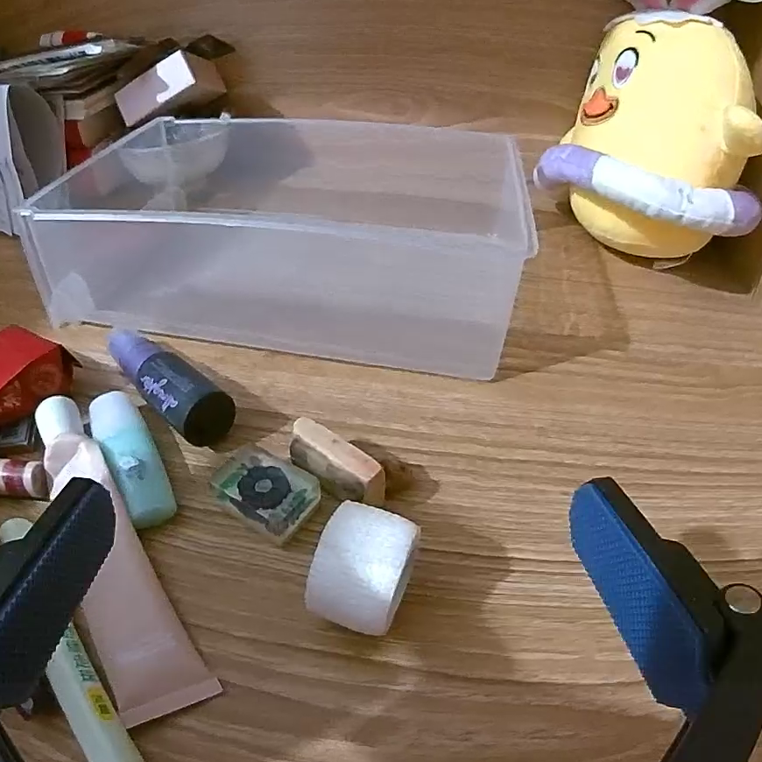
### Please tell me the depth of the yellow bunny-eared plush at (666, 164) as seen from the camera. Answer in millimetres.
about 265 millimetres

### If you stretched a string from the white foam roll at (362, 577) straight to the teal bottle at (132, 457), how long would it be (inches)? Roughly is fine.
about 4 inches

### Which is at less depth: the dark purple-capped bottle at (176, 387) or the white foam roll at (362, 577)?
the white foam roll

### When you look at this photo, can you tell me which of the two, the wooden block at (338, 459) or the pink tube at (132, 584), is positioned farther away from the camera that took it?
the wooden block

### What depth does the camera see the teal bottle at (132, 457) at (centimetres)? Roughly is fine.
about 20 centimetres

